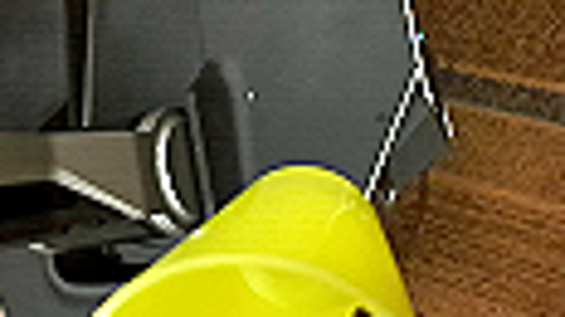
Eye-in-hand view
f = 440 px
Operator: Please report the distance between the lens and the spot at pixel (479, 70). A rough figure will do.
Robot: 65 centimetres
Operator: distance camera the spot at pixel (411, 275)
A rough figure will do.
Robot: 71 centimetres
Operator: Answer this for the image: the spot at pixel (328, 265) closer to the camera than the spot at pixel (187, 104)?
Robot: yes
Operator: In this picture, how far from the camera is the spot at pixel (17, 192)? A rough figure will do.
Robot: 35 centimetres
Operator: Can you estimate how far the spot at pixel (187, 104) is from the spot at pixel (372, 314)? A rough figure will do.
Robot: 41 centimetres
